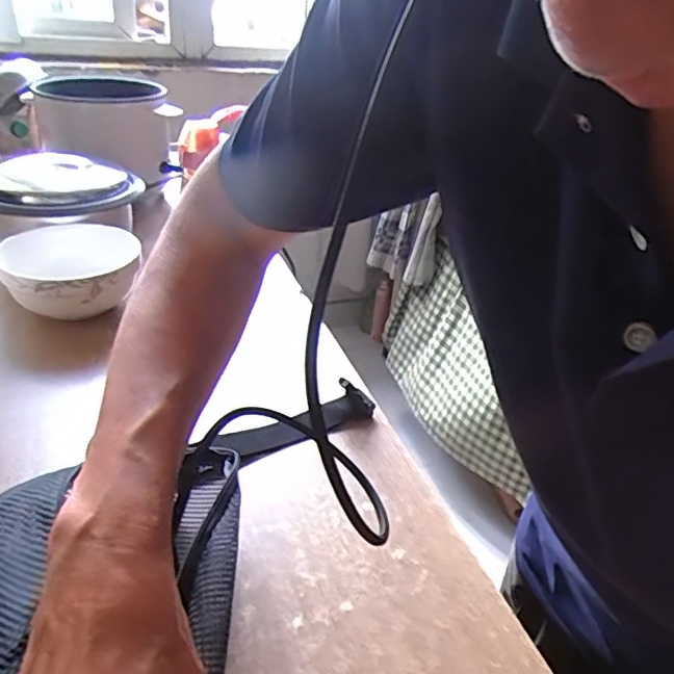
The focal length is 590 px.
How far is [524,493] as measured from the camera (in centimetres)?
133.4

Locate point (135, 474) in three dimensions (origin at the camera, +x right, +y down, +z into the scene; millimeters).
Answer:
(-91, 62, 268)

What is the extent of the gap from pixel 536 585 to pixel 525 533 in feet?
0.147

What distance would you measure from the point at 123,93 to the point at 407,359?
3.224 feet

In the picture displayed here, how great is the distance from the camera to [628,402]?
215 millimetres

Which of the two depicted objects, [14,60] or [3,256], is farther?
[14,60]

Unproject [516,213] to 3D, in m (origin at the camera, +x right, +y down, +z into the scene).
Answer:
(0.075, -0.052, 0.248)

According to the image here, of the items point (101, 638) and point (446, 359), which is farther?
point (446, 359)

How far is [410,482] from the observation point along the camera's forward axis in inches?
20.83

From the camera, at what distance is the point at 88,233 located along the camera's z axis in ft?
2.498

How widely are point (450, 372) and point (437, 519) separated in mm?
1003

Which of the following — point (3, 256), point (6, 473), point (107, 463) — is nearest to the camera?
point (107, 463)

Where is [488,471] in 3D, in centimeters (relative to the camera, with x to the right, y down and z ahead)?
(35.5, 31.6, 138.7)

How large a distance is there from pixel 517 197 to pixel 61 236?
25.12 inches

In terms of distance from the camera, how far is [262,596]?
42.3 centimetres

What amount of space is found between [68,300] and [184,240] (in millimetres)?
373

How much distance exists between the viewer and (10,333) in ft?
2.107

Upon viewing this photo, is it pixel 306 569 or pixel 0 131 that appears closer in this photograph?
pixel 306 569

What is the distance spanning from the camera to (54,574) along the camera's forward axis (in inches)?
9.83

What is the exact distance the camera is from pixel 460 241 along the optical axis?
0.270 metres

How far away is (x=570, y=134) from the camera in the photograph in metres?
0.192

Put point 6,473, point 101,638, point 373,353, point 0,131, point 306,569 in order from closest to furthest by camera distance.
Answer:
point 101,638, point 306,569, point 6,473, point 0,131, point 373,353

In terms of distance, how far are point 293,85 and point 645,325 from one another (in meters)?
0.194
